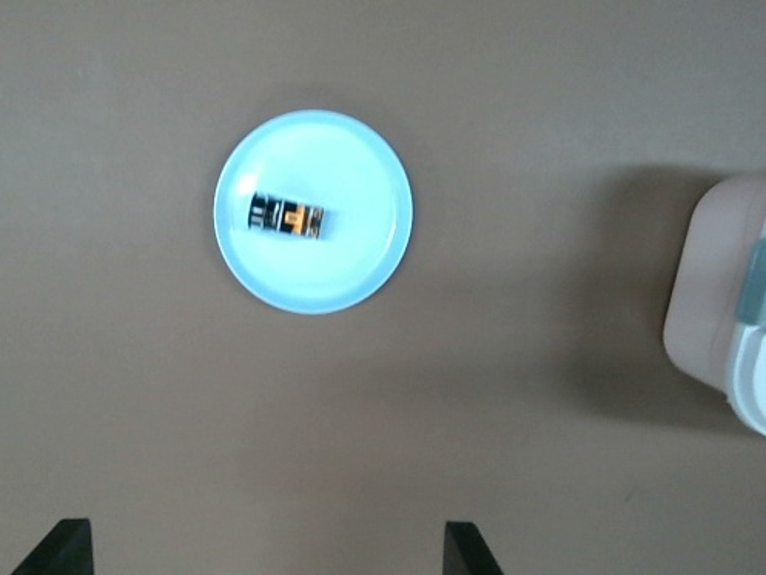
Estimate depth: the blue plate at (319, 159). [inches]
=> 22.1
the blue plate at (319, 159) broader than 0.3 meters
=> no
